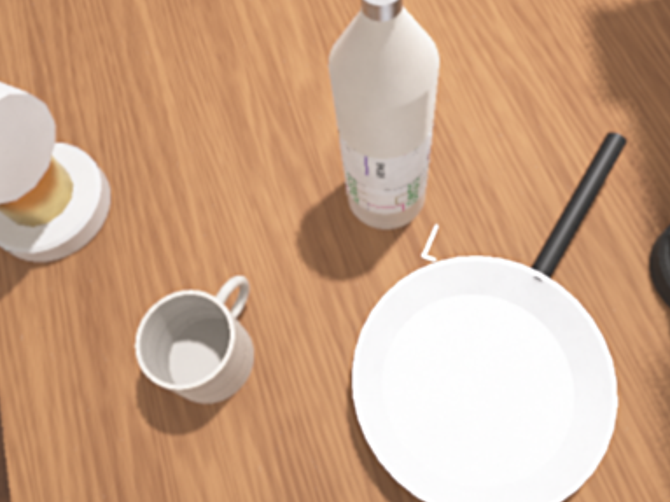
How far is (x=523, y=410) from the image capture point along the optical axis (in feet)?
1.995

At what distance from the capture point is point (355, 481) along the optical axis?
0.602 meters

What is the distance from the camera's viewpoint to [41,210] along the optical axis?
0.672 metres

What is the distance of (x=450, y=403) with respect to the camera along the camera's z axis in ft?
2.023

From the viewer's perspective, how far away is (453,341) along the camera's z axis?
0.638m

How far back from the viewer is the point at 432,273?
63.1 cm

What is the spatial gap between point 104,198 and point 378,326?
348 mm

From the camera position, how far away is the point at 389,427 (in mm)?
608

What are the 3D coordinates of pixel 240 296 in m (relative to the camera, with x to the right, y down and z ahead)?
(-0.096, 0.046, 0.647)

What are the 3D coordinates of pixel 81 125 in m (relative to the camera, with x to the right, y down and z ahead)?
(-0.315, -0.157, 0.782)

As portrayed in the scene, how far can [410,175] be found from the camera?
0.592 meters
